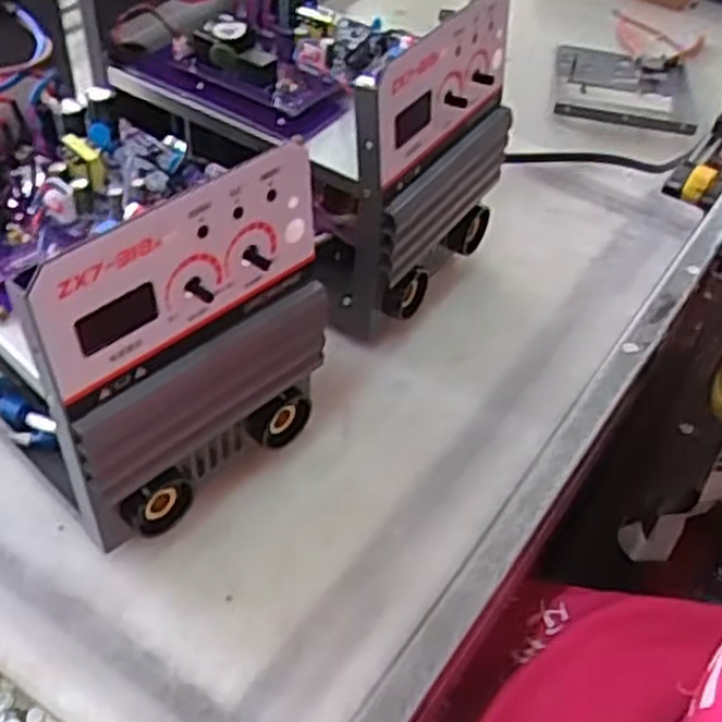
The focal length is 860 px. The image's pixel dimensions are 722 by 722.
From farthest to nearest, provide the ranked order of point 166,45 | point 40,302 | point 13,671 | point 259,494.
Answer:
point 166,45, point 259,494, point 13,671, point 40,302

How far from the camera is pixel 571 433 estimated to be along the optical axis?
534 mm

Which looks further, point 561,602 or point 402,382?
point 561,602

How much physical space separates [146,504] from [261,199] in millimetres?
167

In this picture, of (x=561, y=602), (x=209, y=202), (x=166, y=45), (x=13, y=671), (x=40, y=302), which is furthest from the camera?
(x=561, y=602)

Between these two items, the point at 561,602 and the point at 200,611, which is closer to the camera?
the point at 200,611

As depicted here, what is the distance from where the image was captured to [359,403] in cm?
54.4

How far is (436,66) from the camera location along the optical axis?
1.608ft

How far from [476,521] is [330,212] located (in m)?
0.231

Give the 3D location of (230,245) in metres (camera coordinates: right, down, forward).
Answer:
(-0.059, -0.052, 0.392)

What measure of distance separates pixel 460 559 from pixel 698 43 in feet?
2.962

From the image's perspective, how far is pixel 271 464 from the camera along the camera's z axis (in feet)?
1.624

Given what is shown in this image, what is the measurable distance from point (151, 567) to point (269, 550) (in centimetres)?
6.3

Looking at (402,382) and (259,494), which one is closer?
(259,494)

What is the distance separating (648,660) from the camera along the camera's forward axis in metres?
0.564

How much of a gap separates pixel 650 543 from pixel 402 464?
1.647 feet

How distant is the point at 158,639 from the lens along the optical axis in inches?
16.74

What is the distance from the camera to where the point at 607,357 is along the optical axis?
0.594 m

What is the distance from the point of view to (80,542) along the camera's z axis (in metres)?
0.458

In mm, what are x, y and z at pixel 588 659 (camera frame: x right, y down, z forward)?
(153, 201, 573)

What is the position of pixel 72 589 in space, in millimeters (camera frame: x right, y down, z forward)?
(-150, 119, 439)

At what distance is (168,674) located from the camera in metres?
0.413

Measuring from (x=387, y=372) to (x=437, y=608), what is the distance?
0.565 feet
